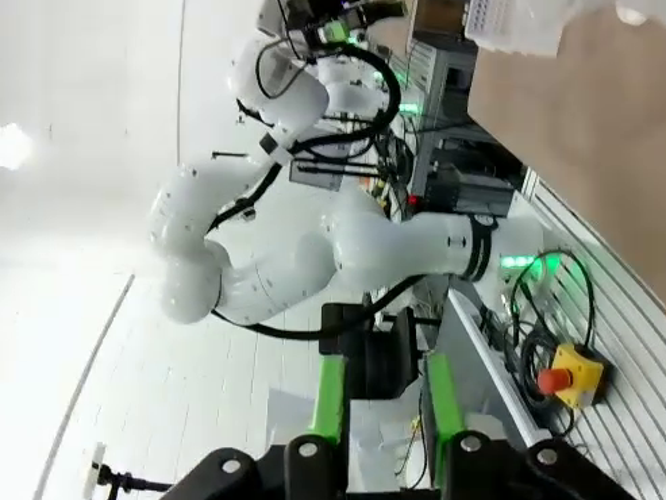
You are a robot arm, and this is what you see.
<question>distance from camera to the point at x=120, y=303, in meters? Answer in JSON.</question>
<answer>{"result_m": 3.241}</answer>
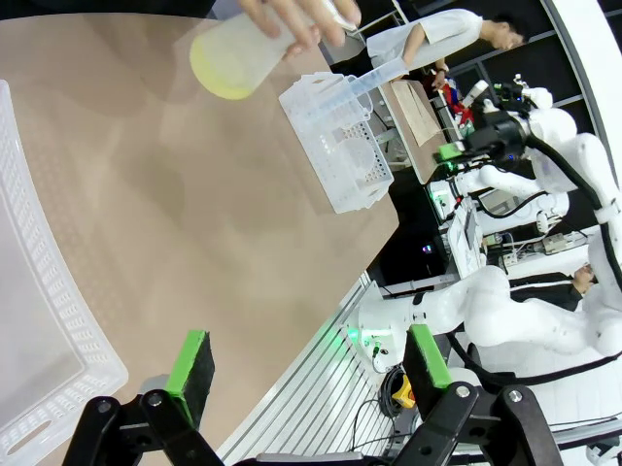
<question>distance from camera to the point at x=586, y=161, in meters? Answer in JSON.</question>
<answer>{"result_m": 0.482}</answer>
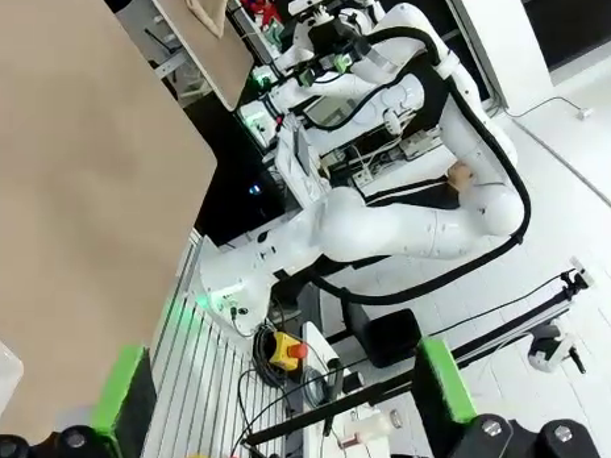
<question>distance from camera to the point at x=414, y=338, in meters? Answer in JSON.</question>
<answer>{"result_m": 3.089}</answer>
